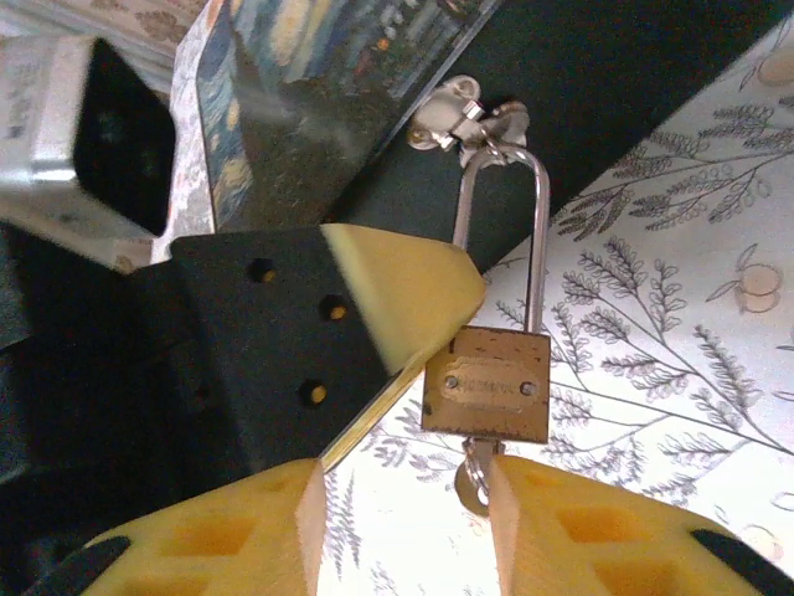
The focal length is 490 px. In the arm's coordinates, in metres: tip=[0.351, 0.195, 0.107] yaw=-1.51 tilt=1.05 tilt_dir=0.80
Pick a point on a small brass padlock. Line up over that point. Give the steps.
Small brass padlock: pixel (486, 386)
Going straight down, the gripper lands at: (631, 455)
Gap right in the image ≈ 0.001 m
Gap up in the image ≈ 0.019 m
Image right, in the arm's axes = (cos(yaw), sin(yaw)) = (cos(-1.51), sin(-1.51)) = (0.061, -0.998)
Image up, in the arm's axes = (-sin(yaw), cos(yaw)) = (0.998, 0.061)
Move = gap right * image right + gap up * image up = 0.001 * (0.061, -0.998) + 0.019 * (0.998, 0.061) = (0.019, 0.000) m
Goal = tip + move = (0.351, 0.195) + (0.019, 0.000) = (0.370, 0.195) m
Length of the move = sqrt(0.019^2 + 0.000^2) = 0.019 m
Lined up already (within 0.02 m)? 0.019 < 0.02, so yes
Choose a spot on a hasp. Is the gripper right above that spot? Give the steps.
Hasp: pixel (478, 118)
Going straight down, the gripper lands at: (631, 455)
Gap right in the image ≈ 0.003 m
Gap up in the image ≈ 0.090 m
Image right, in the arm's axes = (cos(yaw), sin(yaw)) = (cos(-1.51), sin(-1.51)) = (0.061, -0.998)
Image up, in the arm's axes = (-sin(yaw), cos(yaw)) = (0.998, 0.061)
Move = gap right * image right + gap up * image up = 0.003 * (0.061, -0.998) + 0.090 * (0.998, 0.061) = (0.090, 0.002) m
Goal = tip + move = (0.351, 0.195) + (0.090, 0.002) = (0.441, 0.197) m
Length of the move = sqrt(0.090^2 + 0.002^2) = 0.090 m
Lined up (within 0.02 m)? 0.090 >= 0.02, so no
